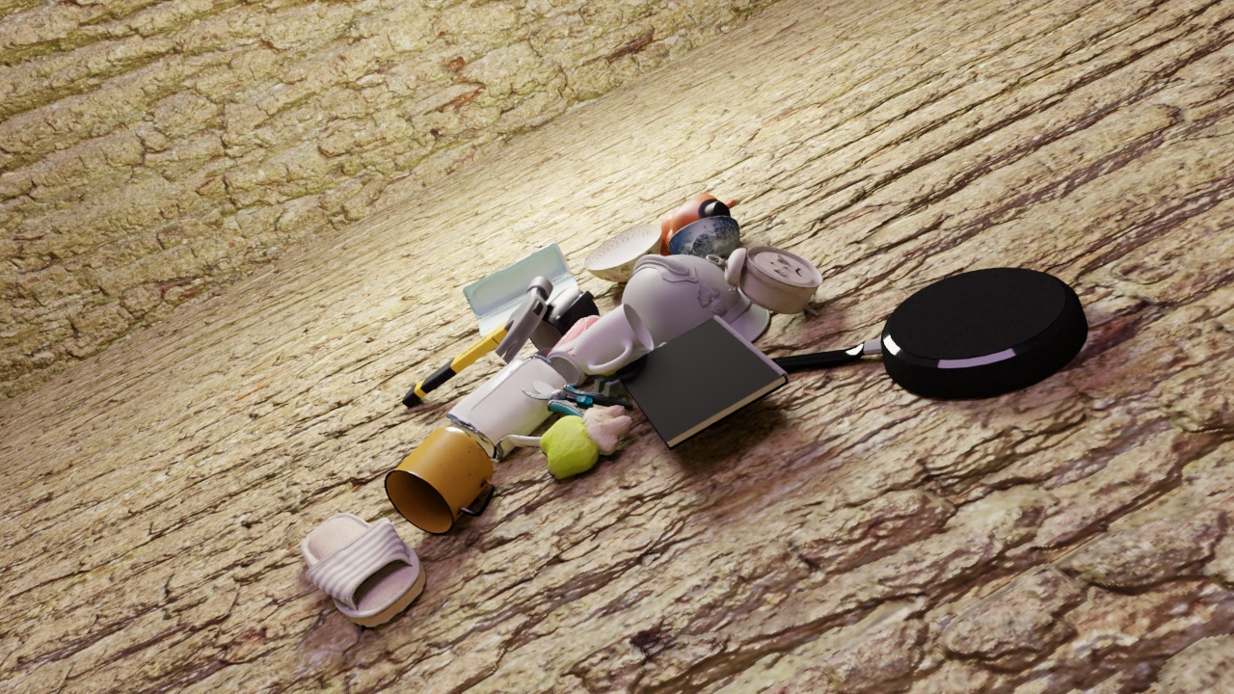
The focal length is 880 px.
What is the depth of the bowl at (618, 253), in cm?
149.3
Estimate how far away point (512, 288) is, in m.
1.56
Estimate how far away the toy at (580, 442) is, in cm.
107.2
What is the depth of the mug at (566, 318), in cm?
135.2
